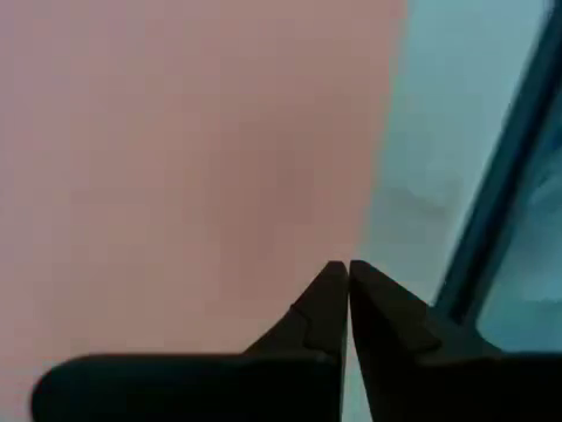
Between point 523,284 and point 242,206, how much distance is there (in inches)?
4.15

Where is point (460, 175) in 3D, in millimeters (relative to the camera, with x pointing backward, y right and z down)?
(-121, 60, -12)

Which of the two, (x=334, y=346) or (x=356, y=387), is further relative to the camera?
(x=356, y=387)

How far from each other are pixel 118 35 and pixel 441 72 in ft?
0.31

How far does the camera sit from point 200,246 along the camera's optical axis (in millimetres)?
126

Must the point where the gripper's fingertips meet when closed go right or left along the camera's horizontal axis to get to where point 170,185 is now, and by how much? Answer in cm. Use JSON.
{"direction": "left", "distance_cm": 5.4}

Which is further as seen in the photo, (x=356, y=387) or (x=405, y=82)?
(x=356, y=387)

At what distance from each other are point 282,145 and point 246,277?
0.05m

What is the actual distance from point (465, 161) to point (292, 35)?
6.8cm

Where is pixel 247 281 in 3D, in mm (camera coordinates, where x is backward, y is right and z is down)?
(-131, -11, 24)

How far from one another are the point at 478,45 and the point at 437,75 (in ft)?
0.05

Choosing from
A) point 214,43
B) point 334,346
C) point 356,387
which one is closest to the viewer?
point 334,346

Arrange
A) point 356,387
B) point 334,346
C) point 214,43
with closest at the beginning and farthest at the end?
point 334,346, point 214,43, point 356,387

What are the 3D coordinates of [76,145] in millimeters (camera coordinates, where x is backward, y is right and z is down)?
(-116, -59, -19)

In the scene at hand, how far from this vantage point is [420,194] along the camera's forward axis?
4.92 inches

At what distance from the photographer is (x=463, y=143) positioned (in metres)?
0.12

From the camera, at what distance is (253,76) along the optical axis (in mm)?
114

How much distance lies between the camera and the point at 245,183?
12.2cm

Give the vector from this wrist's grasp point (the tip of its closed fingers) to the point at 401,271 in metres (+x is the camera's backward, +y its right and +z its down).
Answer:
(-0.026, 0.023, 0.002)

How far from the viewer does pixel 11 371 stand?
13.3 cm

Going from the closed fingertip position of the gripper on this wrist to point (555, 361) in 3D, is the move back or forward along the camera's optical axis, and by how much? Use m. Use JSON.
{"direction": "back", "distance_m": 0.075}

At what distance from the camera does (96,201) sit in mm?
120

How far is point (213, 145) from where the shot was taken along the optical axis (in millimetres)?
118

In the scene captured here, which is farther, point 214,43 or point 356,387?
point 356,387

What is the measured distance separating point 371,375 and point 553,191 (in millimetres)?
96

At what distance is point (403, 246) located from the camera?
0.430 feet

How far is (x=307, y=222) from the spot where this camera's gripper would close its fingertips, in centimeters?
2.8
